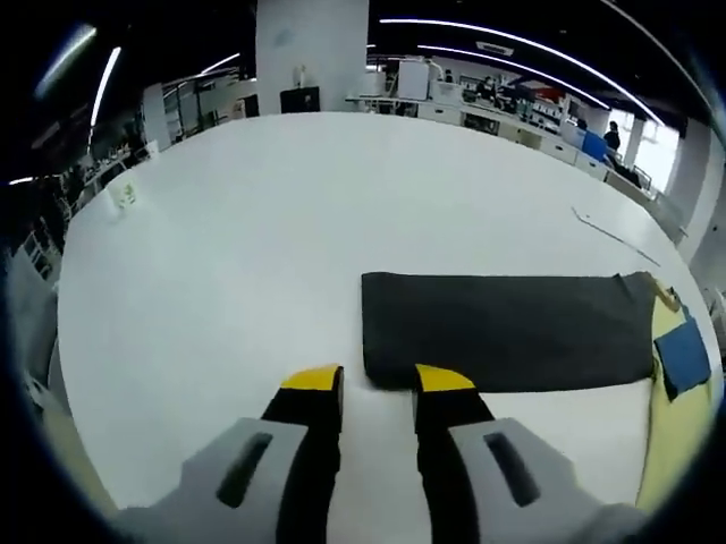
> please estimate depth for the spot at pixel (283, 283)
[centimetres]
Around 18.1 centimetres
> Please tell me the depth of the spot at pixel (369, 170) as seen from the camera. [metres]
Around 0.350 metres
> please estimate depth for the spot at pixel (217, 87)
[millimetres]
Around 3380 millimetres
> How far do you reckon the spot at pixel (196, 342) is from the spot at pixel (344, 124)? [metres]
Around 0.731 metres
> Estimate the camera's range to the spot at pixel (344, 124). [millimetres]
Around 661 millimetres
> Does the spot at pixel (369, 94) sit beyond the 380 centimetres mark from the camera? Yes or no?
No
